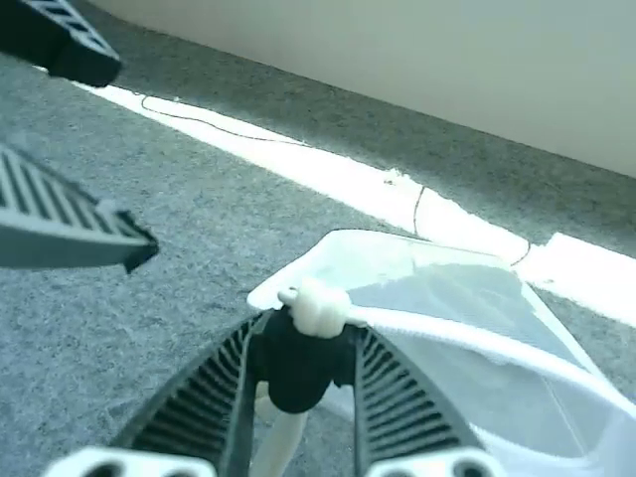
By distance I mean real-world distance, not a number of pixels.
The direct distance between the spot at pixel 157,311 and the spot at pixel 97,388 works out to 0.056 m.
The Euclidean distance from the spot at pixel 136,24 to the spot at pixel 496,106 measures 0.476 m.
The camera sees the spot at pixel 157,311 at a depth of 0.291 m.
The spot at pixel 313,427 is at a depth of 0.245 m.
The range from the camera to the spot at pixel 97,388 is 0.253 m.
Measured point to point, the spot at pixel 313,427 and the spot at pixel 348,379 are 0.159 m apart.
